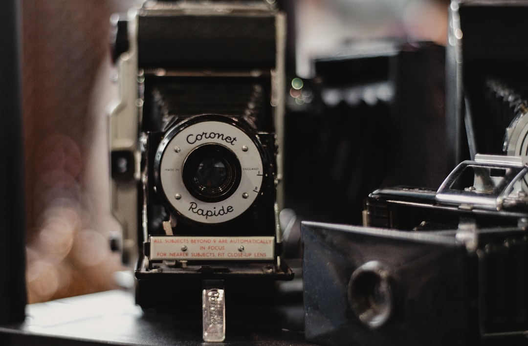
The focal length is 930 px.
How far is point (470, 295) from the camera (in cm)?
36.3
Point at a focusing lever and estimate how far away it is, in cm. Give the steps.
Position in the image: (213, 311)
Endpoints: (212, 280), (214, 341)
Size in the image = sqrt((214 - 212)**2 + (341 - 280)**2) = 61 px
Real size ~ 2.8 cm
Depth = focal length * real size / size in the image = 930 * 2.8 / 61 = 42.7 cm
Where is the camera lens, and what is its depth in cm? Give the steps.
Position in the image: (371, 293)
Endpoints: (368, 262), (374, 327)
Size in the image = sqrt((374 - 368)**2 + (327 - 262)**2) = 65 px
Real size ~ 2.8 cm
Depth = focal length * real size / size in the image = 930 * 2.8 / 65 = 40.1 cm
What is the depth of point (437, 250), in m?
0.37
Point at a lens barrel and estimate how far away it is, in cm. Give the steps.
Position in the image: (211, 173)
Endpoints: (188, 190), (235, 155)
Size in the image = sqrt((235 - 188)**2 + (190 - 155)**2) = 59 px
Real size ~ 2.8 cm
Depth = focal length * real size / size in the image = 930 * 2.8 / 59 = 44.1 cm
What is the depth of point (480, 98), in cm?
51.7
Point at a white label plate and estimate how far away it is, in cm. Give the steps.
Position in the image: (211, 248)
Endpoints: (150, 247), (274, 248)
Size in the image = sqrt((274 - 150)**2 + (248 - 247)**2) = 124 px
Real size ~ 5.8 cm
Depth = focal length * real size / size in the image = 930 * 5.8 / 124 = 43.5 cm
